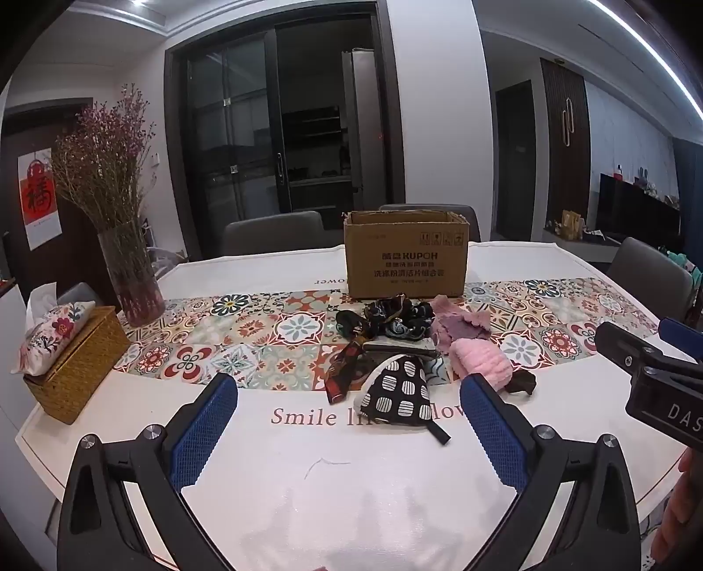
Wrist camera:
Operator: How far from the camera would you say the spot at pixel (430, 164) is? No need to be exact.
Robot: around 5 ft
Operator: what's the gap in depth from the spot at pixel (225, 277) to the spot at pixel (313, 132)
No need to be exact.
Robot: around 7 ft
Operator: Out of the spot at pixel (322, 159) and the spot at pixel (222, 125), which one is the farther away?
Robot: the spot at pixel (322, 159)
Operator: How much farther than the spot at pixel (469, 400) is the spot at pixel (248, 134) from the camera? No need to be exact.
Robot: around 4 ft
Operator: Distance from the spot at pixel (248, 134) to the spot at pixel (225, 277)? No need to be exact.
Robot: around 4 ft
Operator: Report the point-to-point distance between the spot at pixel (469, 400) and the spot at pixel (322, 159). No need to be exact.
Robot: around 12 ft
